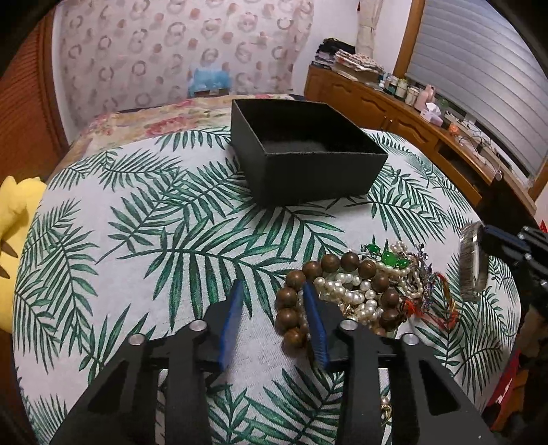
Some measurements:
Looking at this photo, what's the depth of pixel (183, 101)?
104.0 cm, roughly.
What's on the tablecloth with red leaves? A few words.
The leaves are green, not red; a box and beaded jewelry
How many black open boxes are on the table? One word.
One
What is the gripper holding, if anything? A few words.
Nothing
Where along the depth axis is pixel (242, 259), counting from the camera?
About 15.1 cm.
